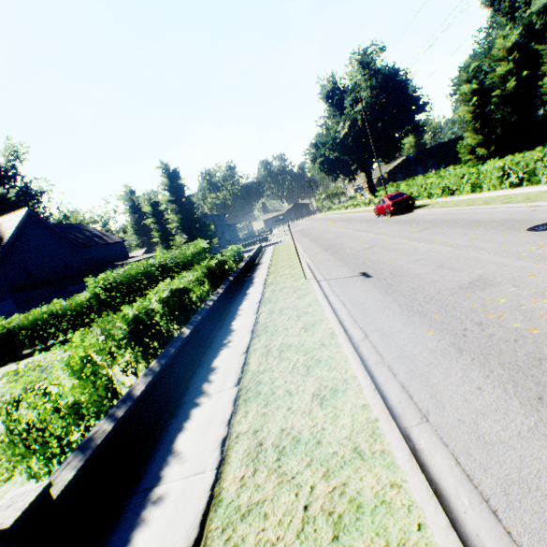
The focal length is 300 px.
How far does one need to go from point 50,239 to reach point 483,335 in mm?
36838

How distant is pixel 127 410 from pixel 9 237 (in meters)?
29.8

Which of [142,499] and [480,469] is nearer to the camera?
[480,469]

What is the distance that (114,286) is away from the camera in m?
16.3

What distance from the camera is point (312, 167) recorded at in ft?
198

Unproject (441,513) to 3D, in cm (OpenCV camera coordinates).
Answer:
(129, 184, 238)

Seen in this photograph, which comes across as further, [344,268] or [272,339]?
[344,268]

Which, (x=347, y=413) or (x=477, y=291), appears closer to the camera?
(x=347, y=413)

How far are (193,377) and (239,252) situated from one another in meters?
16.1

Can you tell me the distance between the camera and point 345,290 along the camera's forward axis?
29.7 ft

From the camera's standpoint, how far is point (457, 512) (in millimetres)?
2466

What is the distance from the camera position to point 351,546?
7.78ft

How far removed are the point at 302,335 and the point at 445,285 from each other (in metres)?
3.47

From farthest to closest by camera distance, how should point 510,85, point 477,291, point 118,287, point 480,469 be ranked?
point 510,85
point 118,287
point 477,291
point 480,469

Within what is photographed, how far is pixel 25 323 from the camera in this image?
1667 centimetres

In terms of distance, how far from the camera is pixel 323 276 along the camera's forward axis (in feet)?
38.6

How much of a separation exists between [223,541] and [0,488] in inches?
182

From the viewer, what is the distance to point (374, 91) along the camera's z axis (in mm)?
44281

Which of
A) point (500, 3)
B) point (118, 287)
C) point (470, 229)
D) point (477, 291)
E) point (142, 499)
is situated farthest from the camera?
point (500, 3)

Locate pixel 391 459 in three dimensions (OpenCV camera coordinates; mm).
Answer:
(1139, 1794, 2971)

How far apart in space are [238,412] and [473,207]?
51.7ft

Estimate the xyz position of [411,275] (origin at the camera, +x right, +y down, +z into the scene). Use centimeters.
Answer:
(383, 4, 833)

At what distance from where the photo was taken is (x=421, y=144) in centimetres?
7694
